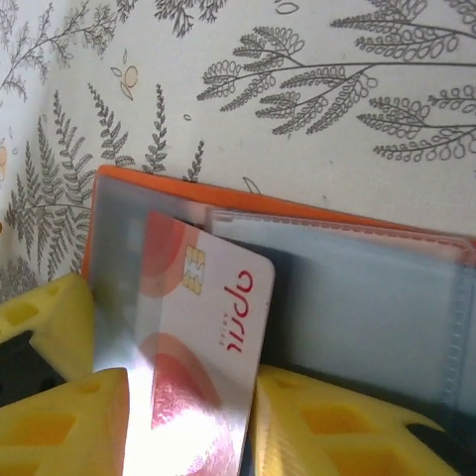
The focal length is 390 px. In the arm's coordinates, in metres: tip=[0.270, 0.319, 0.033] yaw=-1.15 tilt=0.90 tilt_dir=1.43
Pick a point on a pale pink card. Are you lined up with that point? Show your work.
Pale pink card: pixel (201, 327)
Spot straight below the gripper: (203, 379)
Error right in the image ≈ -0.002 m
Error up in the image ≈ 0.013 m
Image right, in the arm's axes = (cos(yaw), sin(yaw)) = (cos(-1.15), sin(-1.15)) = (0.408, -0.913)
Image up, in the arm's axes = (-sin(yaw), cos(yaw)) = (0.913, 0.408)
Move = error right · image right + error up · image up = -0.002 · (0.408, -0.913) + 0.013 · (0.913, 0.408) = (0.011, 0.007) m
Goal = tip + move = (0.270, 0.319) + (0.011, 0.007) = (0.281, 0.326) m
Length of the move = √(0.011² + 0.007²) = 0.013 m
Lined up (within 0.02 m)? 0.013 < 0.02, so yes
